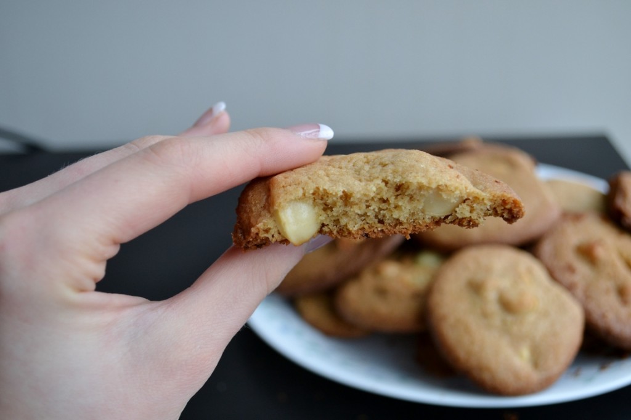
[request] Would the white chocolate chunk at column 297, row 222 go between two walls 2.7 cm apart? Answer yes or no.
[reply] yes
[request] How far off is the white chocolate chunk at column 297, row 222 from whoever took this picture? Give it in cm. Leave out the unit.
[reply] 20.4
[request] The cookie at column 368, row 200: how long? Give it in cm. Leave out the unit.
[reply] 6.9
